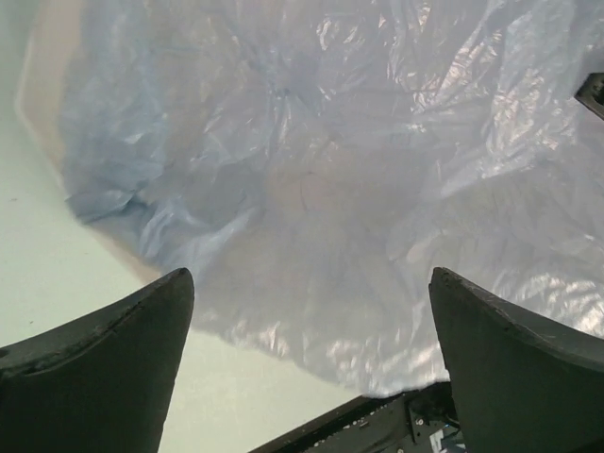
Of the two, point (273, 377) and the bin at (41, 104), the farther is point (273, 377).
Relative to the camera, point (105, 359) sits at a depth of 8.8 centimeters.
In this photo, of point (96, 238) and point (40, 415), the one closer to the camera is point (40, 415).
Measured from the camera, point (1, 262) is 38.5 centimeters away.
